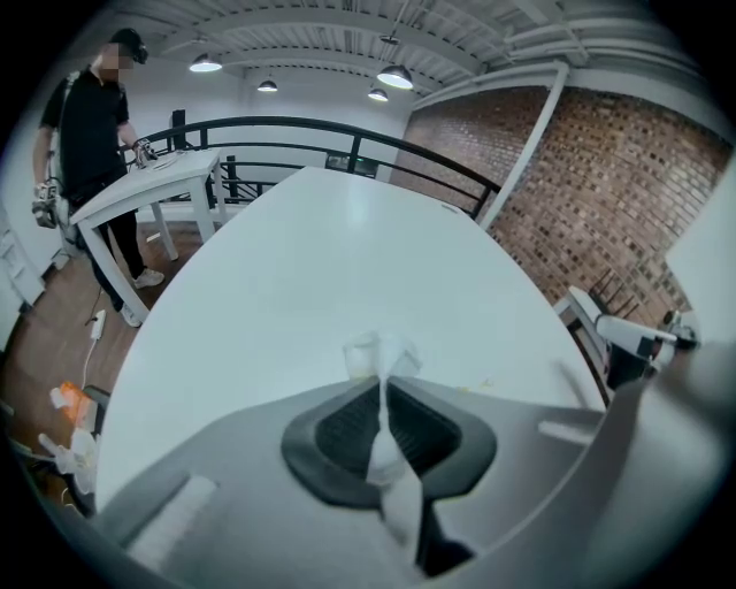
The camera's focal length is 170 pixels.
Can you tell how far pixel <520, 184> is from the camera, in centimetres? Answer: roughly 119.3 cm
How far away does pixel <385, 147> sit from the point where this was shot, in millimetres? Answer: roughly 4441 mm
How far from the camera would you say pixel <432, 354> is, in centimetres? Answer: roughly 13.8 cm
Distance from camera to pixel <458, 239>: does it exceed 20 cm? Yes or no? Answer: yes
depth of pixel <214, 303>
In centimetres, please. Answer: roughly 10.5 cm
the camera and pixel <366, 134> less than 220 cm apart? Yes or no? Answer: yes
